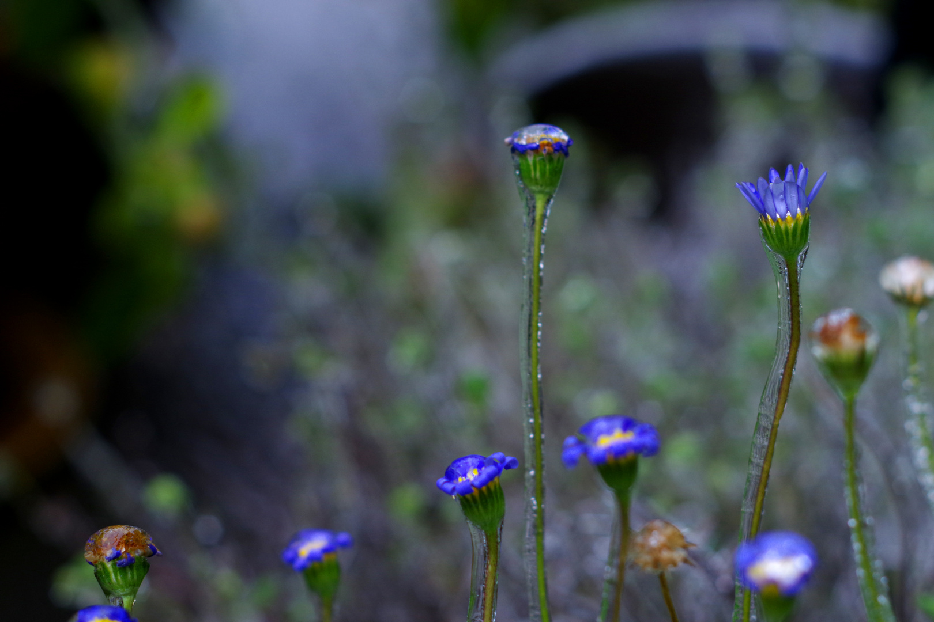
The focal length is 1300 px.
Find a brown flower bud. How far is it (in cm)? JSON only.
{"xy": [659, 546], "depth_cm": 20.9}
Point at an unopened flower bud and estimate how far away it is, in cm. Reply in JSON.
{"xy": [843, 349], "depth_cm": 20.9}
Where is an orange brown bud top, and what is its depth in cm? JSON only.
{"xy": [119, 546], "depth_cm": 20.0}
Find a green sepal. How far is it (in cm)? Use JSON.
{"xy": [846, 370], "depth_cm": 20.9}
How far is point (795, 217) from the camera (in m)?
0.20
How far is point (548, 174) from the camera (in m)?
0.21
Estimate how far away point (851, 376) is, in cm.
20.9
